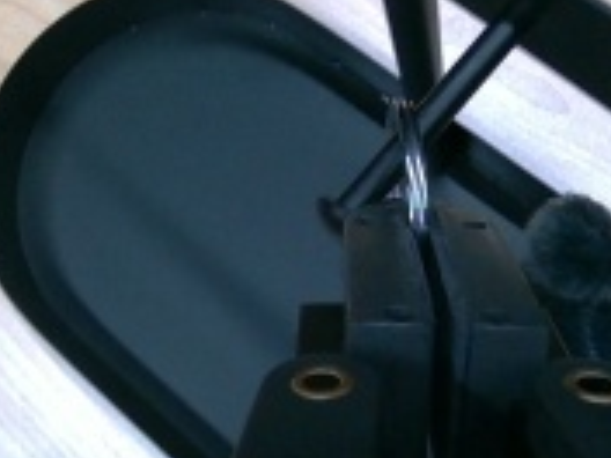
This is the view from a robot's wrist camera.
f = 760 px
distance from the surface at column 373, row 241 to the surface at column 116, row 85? Roughly 25.1 cm.
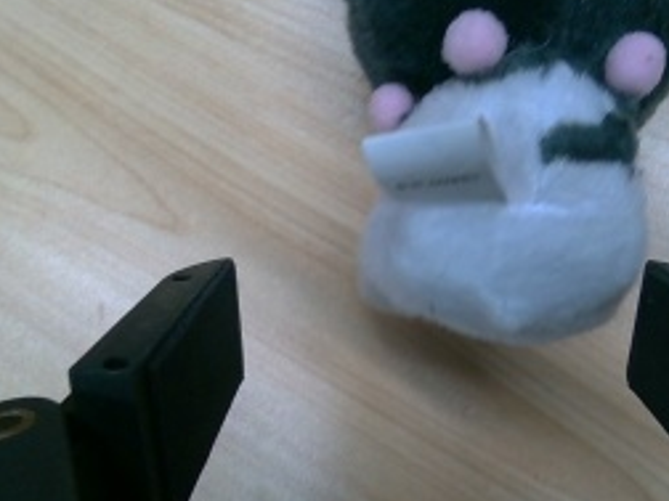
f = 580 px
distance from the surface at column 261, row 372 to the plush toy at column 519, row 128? Roughly 8.9 cm.
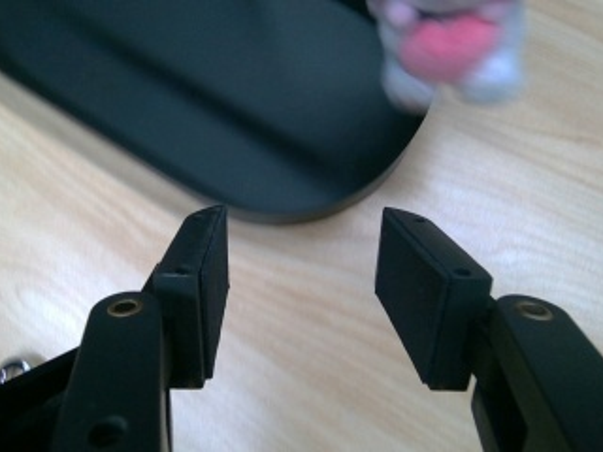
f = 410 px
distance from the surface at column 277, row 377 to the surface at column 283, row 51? Roughly 17.5 cm.
